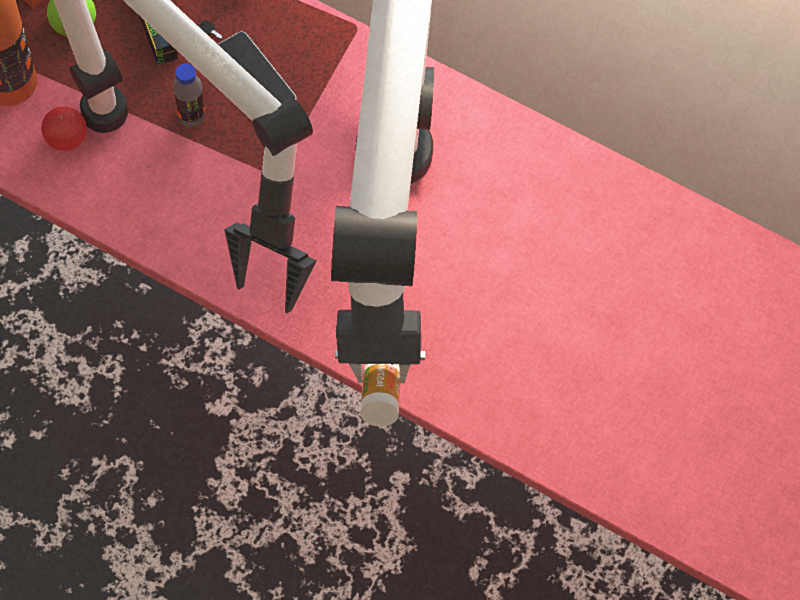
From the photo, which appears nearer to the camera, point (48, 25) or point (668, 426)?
point (668, 426)

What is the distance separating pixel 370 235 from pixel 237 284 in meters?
0.41

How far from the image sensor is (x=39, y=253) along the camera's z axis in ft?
11.35

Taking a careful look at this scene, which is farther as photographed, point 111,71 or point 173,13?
point 111,71

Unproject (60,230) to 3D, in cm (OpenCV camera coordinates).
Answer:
(-68.7, -14.1, 348.2)

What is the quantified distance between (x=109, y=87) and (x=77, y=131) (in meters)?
0.09

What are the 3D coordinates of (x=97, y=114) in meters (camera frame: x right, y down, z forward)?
(-0.471, -0.289, 2.682)

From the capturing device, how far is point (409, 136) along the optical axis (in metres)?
2.11

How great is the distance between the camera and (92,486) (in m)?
3.26

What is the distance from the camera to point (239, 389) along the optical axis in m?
3.36

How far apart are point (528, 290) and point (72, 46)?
0.78m

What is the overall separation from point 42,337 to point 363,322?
138.0cm

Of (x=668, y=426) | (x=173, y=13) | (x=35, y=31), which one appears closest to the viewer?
(x=173, y=13)

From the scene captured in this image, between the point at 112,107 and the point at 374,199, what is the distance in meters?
0.75

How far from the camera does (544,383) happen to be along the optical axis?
2564mm

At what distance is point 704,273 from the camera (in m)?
2.65

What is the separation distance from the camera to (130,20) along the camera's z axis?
279.7 centimetres

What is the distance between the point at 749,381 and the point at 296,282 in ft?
2.35

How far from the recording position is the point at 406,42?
6.917 ft

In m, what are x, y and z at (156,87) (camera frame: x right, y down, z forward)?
(-0.389, -0.339, 2.747)

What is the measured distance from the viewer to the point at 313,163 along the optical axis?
8.865ft

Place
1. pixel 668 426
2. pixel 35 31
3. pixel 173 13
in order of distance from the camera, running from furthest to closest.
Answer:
1. pixel 35 31
2. pixel 668 426
3. pixel 173 13

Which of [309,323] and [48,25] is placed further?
[48,25]
